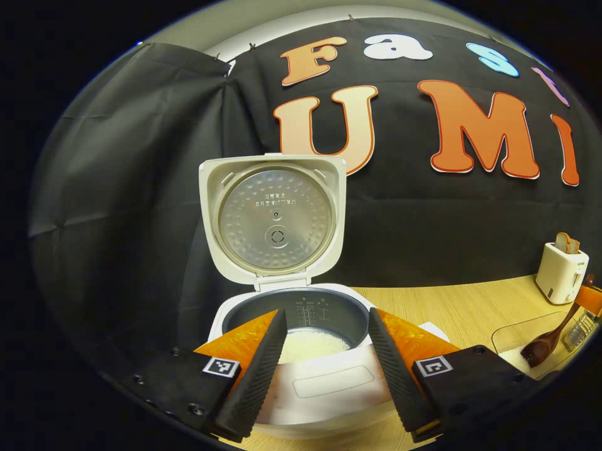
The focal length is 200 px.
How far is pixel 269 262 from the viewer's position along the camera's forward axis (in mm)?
338

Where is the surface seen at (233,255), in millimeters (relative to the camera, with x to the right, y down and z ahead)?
(-113, 56, 317)

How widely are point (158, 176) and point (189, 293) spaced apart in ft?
1.453

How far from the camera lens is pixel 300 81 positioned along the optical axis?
1.647 ft

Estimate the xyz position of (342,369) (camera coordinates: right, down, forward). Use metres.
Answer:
(0.024, 0.113, 0.103)

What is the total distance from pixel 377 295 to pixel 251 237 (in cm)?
44.5

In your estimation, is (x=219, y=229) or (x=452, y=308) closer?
(x=219, y=229)

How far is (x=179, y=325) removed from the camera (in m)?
0.513

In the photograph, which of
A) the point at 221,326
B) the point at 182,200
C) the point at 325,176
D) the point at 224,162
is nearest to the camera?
the point at 221,326

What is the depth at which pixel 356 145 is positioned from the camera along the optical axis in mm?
452

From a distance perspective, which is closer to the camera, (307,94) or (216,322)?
(216,322)

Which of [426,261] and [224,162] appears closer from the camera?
[224,162]

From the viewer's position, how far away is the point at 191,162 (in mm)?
614

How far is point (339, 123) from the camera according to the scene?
46.5 centimetres

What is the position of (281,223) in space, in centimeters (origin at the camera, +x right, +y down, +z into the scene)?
(-3.1, -0.3, 32.5)

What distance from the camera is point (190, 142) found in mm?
604

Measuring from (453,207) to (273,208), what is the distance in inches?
16.67

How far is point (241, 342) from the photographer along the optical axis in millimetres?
94

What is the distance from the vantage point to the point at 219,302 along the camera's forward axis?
0.647 meters

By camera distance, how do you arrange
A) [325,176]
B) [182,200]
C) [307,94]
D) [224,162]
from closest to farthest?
[224,162] < [325,176] < [307,94] < [182,200]

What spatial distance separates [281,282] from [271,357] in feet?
0.836

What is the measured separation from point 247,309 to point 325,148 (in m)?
0.471

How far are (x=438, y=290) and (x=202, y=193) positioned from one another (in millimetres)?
657
